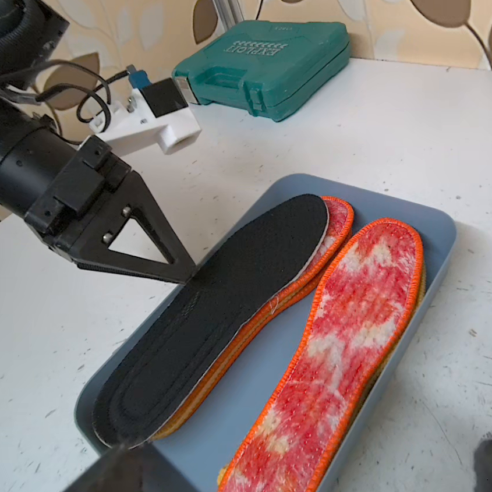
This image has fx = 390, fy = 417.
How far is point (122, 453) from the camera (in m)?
0.094
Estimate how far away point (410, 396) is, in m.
0.265
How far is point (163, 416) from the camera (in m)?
0.271
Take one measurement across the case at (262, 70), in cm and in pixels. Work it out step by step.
Physical size ≈ 27.1 cm
Opposite edges: (175, 68), (338, 72)
Size in the image = √((338 - 175)² + (72 - 68)²) = 163 px
